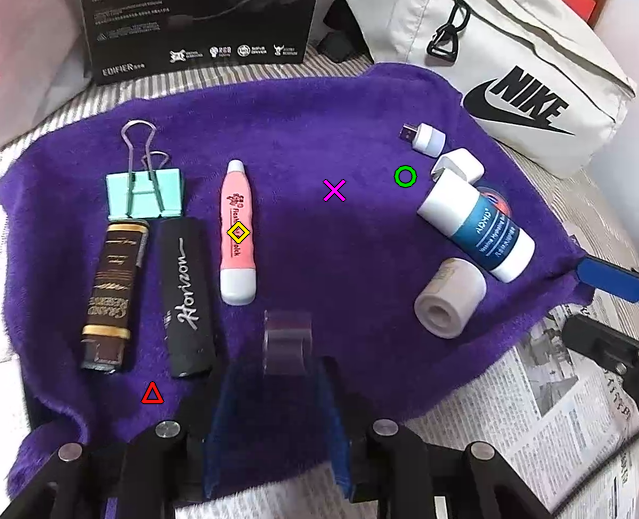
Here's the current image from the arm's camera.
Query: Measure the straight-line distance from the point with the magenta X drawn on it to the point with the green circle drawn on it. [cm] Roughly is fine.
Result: My estimate is 6 cm.
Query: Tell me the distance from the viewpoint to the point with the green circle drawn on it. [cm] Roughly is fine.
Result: It's about 23 cm away.
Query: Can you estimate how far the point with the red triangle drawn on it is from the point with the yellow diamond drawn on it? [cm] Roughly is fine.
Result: Somewhere around 8 cm.
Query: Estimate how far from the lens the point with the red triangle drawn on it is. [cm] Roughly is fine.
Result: Estimated at 12 cm.
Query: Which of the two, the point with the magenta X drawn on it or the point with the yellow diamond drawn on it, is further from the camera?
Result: The point with the magenta X drawn on it is deeper.
